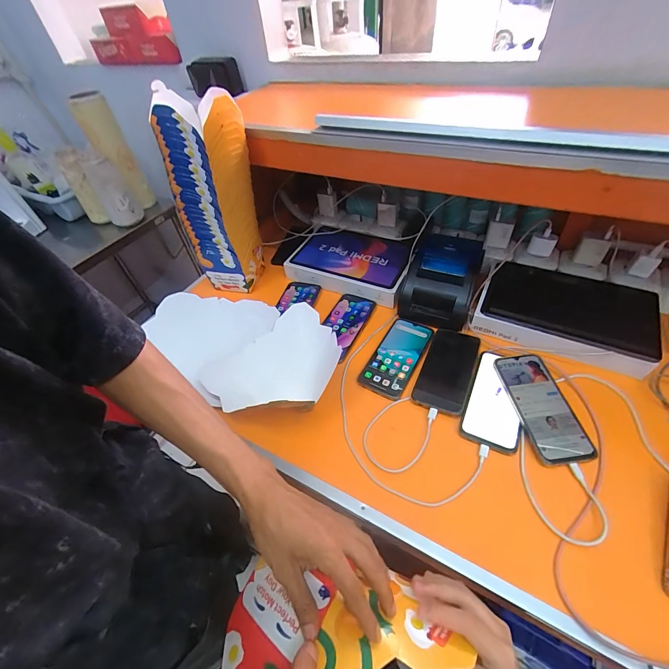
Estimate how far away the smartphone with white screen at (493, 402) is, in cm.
50.7
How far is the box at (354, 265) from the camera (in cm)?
75.1
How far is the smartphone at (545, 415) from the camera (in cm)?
48.7
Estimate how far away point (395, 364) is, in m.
0.583
